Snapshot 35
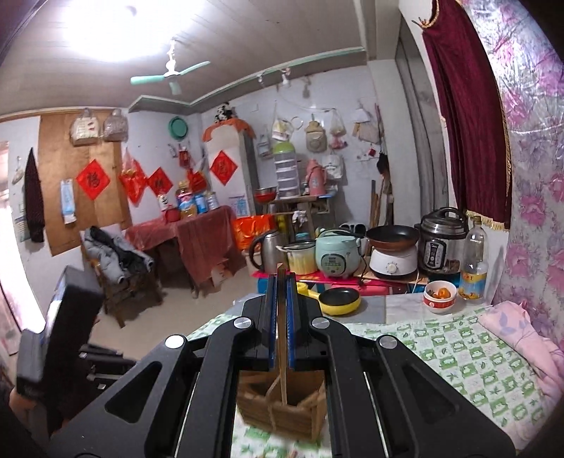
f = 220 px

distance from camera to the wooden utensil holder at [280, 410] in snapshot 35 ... 232 millimetres.
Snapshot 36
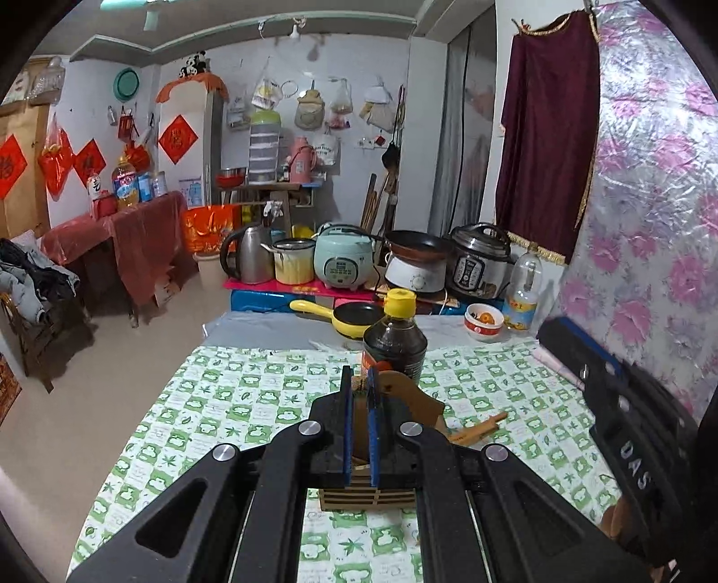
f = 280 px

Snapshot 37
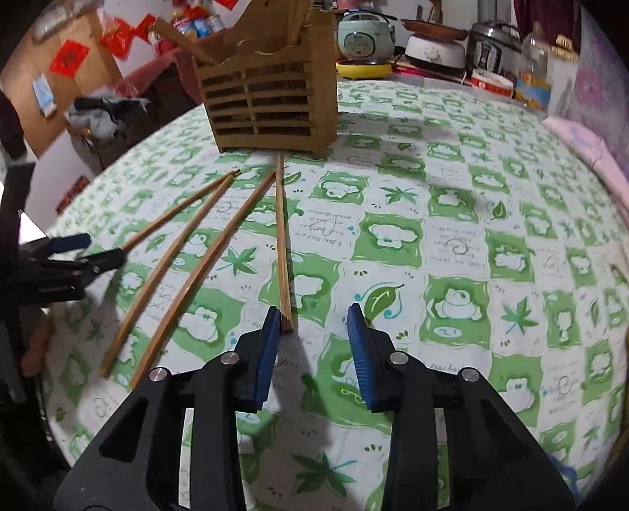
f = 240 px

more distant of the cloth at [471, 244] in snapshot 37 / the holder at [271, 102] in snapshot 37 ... The holder.
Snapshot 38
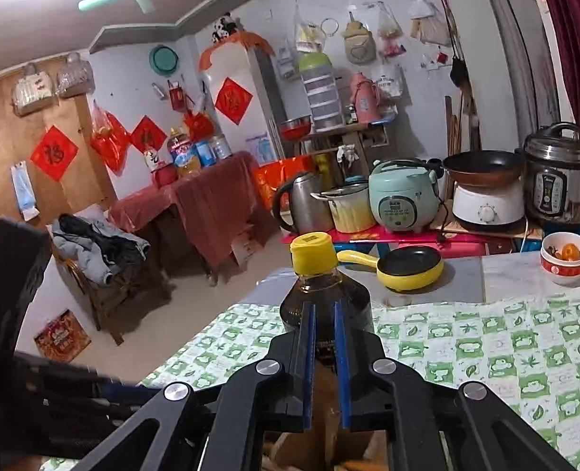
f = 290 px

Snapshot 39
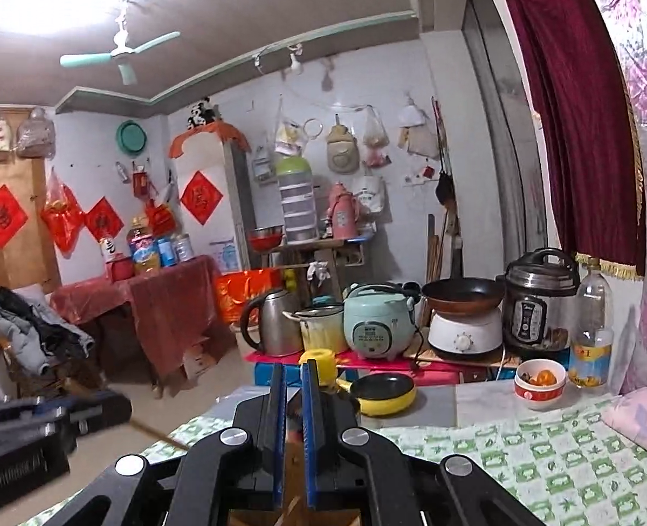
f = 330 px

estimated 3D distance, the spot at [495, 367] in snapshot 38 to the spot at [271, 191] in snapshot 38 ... 1954 millimetres.
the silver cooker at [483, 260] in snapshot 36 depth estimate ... 902 millimetres.
